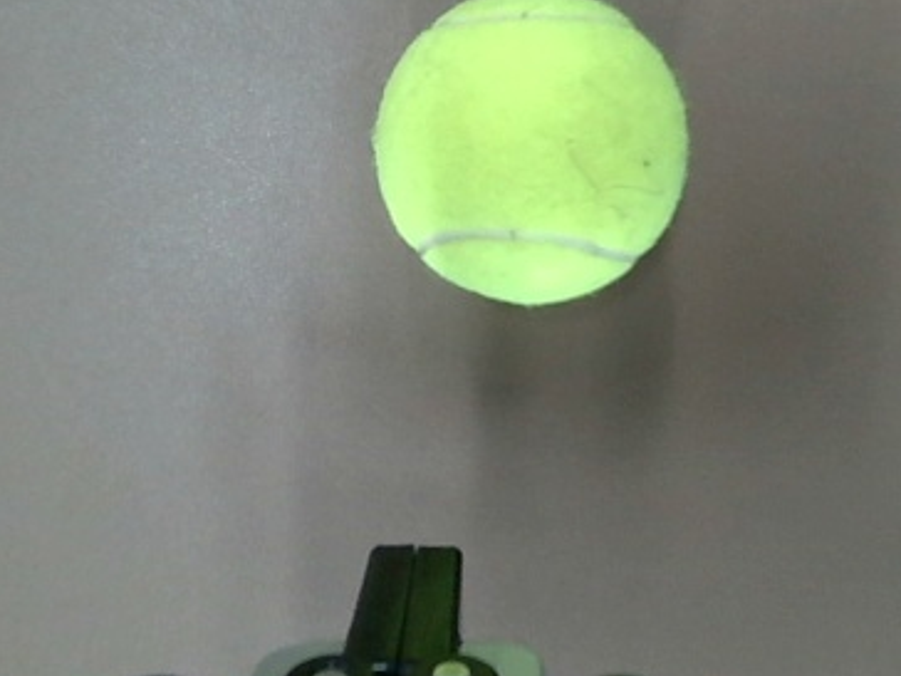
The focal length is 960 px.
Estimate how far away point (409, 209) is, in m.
0.197
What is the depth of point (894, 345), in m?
0.244
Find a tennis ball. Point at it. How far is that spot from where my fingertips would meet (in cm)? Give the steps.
Where the fingertips would meet: pixel (412, 601), depth ≈ 16.4 cm
Tennis ball: pixel (528, 134), depth ≈ 18.6 cm
Forward = object depth − fingertip depth = 18.6 − 16.4 = 2.2 cm
Right of the fingertips ≈ 2.1 cm
Down from the fingertips ≈ -8.2 cm
Distance = √(forward² + right² + down²) = √(2.2² + 2.1² + (-8.2)²) = 8.7 cm
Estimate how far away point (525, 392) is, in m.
0.241
